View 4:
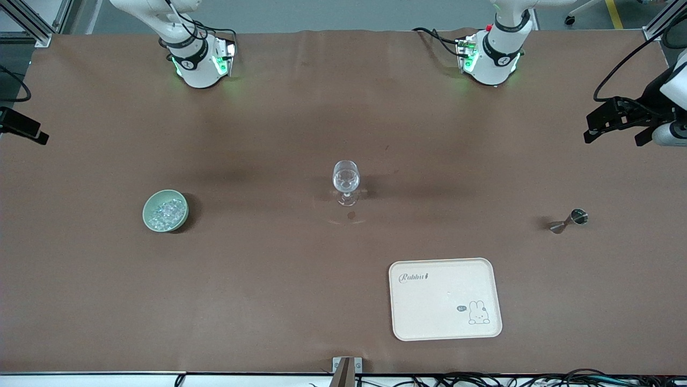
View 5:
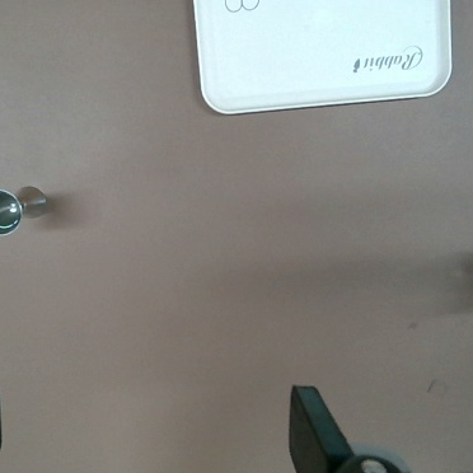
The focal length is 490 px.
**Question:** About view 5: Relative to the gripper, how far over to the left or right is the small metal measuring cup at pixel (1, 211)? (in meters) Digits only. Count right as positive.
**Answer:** -0.173

